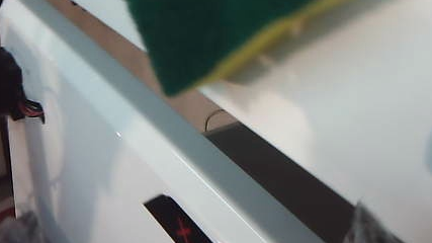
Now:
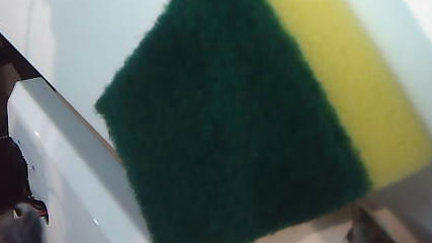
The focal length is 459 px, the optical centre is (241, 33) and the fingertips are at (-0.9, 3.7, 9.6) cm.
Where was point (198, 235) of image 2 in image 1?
[196, 50]
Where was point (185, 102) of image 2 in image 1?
out of view
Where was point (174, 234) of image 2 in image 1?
[172, 53]
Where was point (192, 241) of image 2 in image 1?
[189, 55]
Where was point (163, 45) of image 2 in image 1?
out of view
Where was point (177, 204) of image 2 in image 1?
[179, 29]
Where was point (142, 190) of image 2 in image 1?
[142, 20]
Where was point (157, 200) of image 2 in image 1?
[156, 27]
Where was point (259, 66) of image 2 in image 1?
out of view
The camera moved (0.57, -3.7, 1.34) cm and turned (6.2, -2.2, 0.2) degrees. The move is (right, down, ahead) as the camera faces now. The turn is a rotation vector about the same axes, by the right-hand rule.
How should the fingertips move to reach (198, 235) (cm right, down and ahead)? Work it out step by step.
In image 1: (196, 50)
Lens distortion: small
Without the rotation = (196, 50) rotated by (-6.2, 2.2, -0.2) degrees = (214, 100)
Shift in y = 100 - 235 = -135 px
Pixels from centre = 100 - 33 = 67 px
Depth = (focal length × move down - pixels from centre × move ahead) / shift = (459 × (-3.7) - 67 × 1.34) / (-135) = (-1698.3 - 89.78) / (-135) = -1788.08 / (-135) = 13.2 cm
Right of the camera = (x - centre x) × depth / focal length = (198 - 241) × 13.2 / 459 = -1.2 cm
Down from the camera = (y - centre y) × depth / focal length = (235 - 33) × 13.2 / 459 = 5.8 cm
Offset = (right, down, depth) - fingertips = (-1.2, 5.8, 13.2) - (-0.9, 3.7, 9.6) = (-0.3, 2.1, 3.6) cm
Between the fingers? no
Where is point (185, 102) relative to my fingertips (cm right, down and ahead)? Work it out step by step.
In image 1: out of view, so can't triangulate
Depth by eye ≈ 13.5 cm
Right of the camera = (x - centre x) × depth / focal length = (185 - 241) × 13.5 / 459 = -1.6 cm
Down from the camera = (y - centre y) × depth / focal length = (102 - 33) × 13.5 / 459 = 2.0 cm
Offset = (right, down, depth) - fingertips = (-1.6, 2.0, 13.5) - (-0.9, 3.7, 9.6) = (-0.7, -1.7, 3.9) cm
Between the fingers? no
